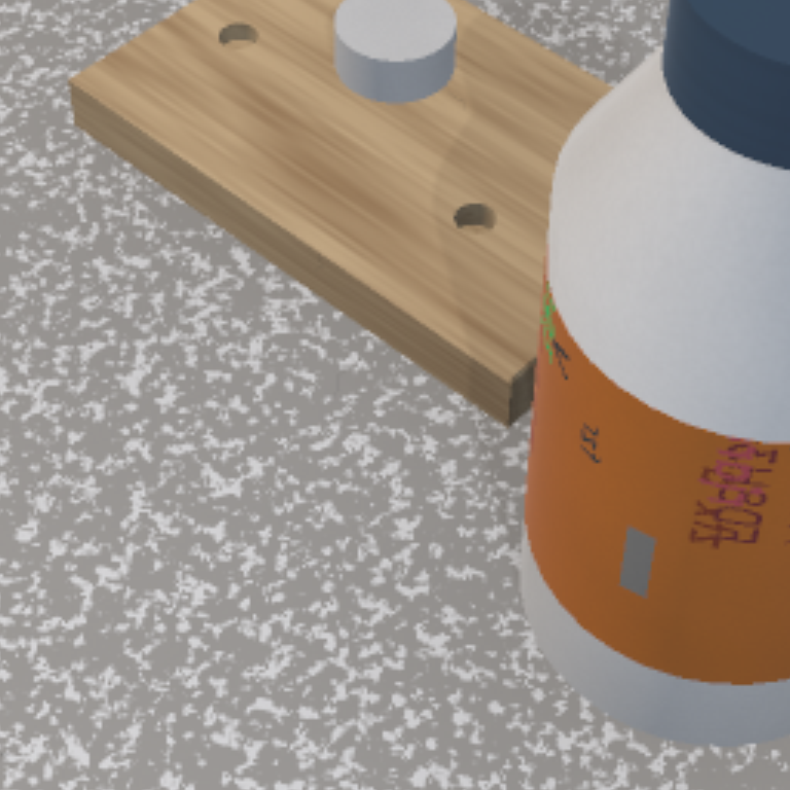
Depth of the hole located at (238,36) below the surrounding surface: 4 mm
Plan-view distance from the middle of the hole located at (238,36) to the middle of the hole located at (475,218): 57 mm
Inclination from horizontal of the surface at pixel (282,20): 0 deg
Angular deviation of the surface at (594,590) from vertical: 0 deg
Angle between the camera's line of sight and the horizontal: 51 deg
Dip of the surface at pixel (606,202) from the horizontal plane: 60 deg
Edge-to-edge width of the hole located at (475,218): 7 mm
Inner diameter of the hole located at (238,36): 7 mm
